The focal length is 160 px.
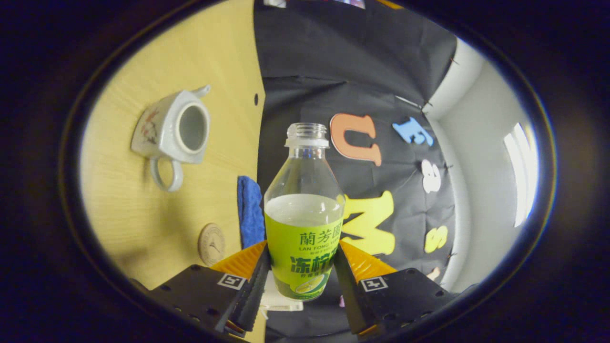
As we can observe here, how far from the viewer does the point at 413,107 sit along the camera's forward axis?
3.740 ft

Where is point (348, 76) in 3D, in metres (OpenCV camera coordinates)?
(0.298, -0.802, 0.849)

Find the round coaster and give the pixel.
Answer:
(211, 244)

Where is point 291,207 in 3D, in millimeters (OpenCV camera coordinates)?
(-10, 23, 95)

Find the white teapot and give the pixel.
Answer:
(174, 128)

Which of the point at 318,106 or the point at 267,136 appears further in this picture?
the point at 318,106

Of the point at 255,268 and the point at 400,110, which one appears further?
the point at 400,110

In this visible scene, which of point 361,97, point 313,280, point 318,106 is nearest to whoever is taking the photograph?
point 313,280

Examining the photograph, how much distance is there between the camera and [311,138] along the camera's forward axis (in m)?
0.11

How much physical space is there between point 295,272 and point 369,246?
649 mm

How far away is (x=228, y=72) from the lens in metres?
0.26

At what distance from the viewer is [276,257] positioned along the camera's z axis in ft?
0.35

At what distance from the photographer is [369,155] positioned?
78.5cm

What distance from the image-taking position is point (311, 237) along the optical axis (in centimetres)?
9.2

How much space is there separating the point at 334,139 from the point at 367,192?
0.35 metres

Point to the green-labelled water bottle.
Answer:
(304, 215)

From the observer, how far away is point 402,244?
634 millimetres

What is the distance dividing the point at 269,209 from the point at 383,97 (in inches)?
54.09

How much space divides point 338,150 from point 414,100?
1.28 meters

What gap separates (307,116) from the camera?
773 millimetres
